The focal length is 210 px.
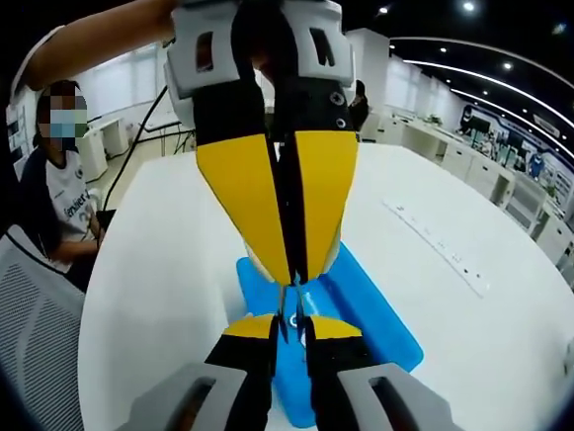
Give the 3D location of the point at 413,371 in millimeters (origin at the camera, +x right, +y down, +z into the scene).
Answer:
(132, 164, 144)

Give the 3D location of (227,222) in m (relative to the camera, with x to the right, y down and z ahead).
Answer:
(-0.098, 0.012, 0.336)

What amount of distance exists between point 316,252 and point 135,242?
33.4cm

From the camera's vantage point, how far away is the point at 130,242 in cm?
27.5

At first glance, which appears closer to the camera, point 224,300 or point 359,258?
point 224,300

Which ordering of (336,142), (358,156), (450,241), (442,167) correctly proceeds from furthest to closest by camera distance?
1. (442,167)
2. (358,156)
3. (450,241)
4. (336,142)

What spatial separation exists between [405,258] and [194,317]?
308 millimetres

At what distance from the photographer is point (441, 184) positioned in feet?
1.893

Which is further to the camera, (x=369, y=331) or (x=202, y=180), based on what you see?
(x=202, y=180)

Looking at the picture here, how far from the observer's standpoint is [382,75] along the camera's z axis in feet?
11.017

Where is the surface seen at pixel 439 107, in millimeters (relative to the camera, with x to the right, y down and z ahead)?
(4301, -3159, 4208)

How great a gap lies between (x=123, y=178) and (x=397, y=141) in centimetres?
393.7

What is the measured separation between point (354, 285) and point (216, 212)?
262 millimetres

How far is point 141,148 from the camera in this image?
3.208 m

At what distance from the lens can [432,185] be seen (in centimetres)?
55.3

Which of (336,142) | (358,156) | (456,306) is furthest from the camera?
(358,156)

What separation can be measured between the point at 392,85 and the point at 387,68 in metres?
0.517

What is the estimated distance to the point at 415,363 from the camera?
4.49 inches

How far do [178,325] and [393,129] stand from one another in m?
3.439

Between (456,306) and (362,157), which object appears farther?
(362,157)

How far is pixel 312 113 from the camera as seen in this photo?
0.062 m

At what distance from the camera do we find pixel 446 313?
0.650 ft

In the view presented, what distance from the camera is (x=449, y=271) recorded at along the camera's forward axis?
26.2cm
